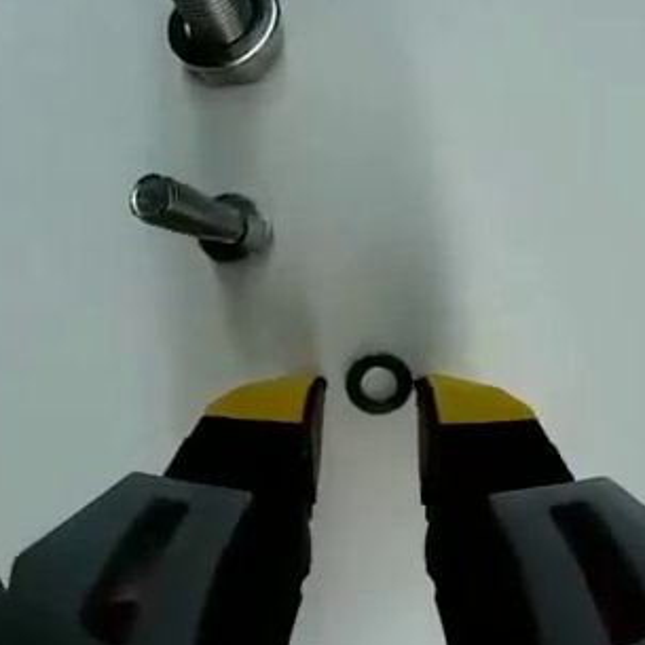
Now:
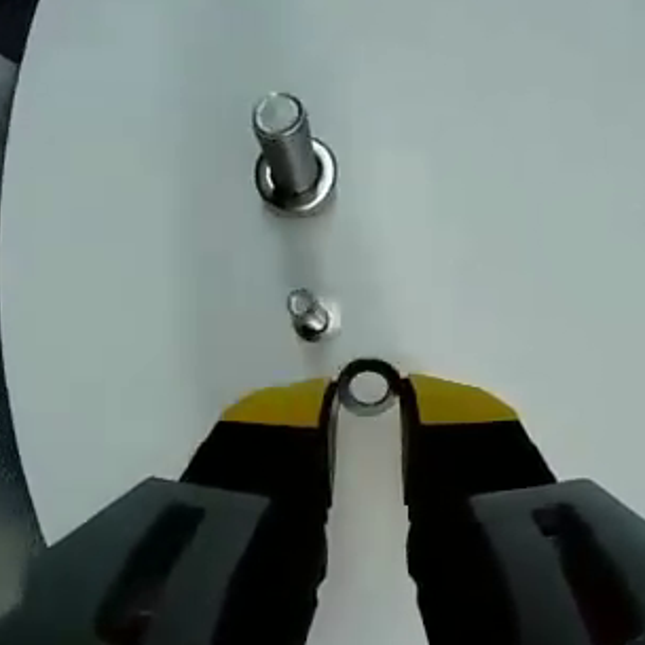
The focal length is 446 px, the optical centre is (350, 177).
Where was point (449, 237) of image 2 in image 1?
[439, 126]
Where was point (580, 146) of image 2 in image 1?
[625, 31]
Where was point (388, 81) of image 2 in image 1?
out of view
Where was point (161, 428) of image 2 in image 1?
[53, 360]
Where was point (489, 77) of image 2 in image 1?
out of view
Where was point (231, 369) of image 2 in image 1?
[129, 290]
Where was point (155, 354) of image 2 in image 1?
[47, 265]
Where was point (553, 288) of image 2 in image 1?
[581, 215]
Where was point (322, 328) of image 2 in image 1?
[242, 243]
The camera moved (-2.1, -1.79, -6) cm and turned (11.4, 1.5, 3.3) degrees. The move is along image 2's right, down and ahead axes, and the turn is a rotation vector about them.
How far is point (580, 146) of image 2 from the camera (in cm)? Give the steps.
Match in image 1: (625, 31)
Lens distortion: too large to triangulate
Estimated depth ~ 22.3 cm
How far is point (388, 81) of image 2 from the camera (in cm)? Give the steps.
Match in image 1: out of view, so can't triangulate
Estimated depth ~ 23.8 cm
